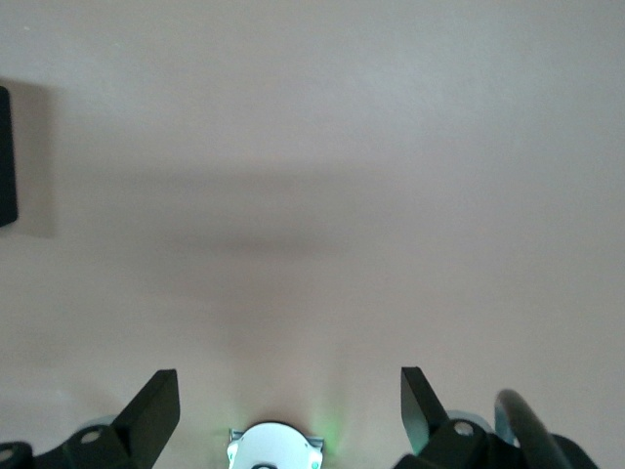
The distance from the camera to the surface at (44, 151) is 62.1 centimetres.
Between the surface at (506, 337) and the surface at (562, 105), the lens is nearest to the surface at (562, 105).
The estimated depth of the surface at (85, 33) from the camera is 56.2 centimetres.
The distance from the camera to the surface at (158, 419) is 13.1 centimetres.
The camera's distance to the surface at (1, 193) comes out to 61.7 centimetres.
